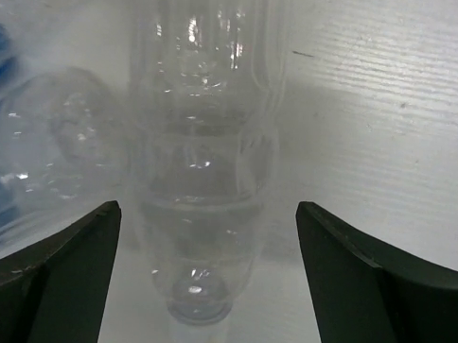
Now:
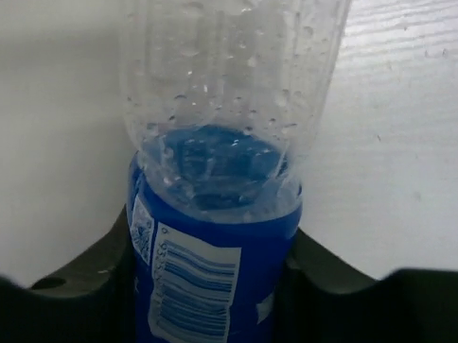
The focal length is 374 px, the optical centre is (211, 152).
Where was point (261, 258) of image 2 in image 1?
on the gripper
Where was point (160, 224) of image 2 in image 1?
moved
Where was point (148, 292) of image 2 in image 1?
on the gripper
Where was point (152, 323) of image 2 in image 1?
moved
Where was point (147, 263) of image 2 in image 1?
on the gripper
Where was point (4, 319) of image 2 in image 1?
on the gripper
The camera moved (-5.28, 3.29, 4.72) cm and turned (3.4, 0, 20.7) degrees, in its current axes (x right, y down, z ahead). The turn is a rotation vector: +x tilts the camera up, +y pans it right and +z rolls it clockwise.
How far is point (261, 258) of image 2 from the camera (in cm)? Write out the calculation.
Match in image 1: it moves with the camera, so can't triangulate
Estimated depth: about 8.5 cm
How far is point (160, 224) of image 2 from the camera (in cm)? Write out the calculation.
Match in image 1: it moved, so can't triangulate
Estimated depth: about 8.4 cm
